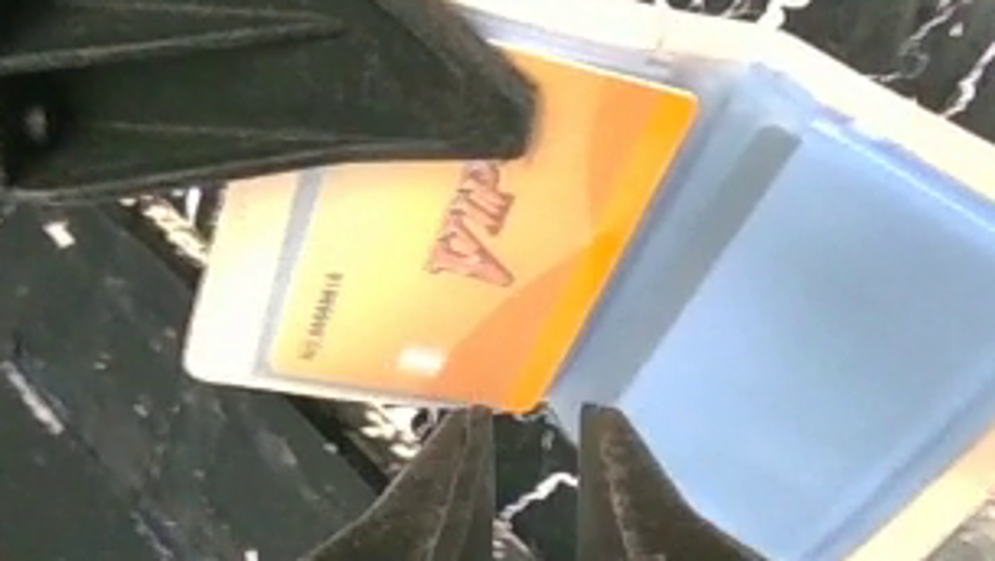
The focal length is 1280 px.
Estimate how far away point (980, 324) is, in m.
0.197
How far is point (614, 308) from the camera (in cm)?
23.4
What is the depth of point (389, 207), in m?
0.219
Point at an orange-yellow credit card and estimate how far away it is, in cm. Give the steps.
Location: (448, 282)
Opposite edges: (316, 182), (610, 270)
Apparent size = sqrt((610 - 316)^2 + (270 - 182)^2) = 307 px
Actual size ≈ 5.5 cm
Depth = focal length * actual size / apparent size = 1280 * 5.5 / 307 = 22.9 cm
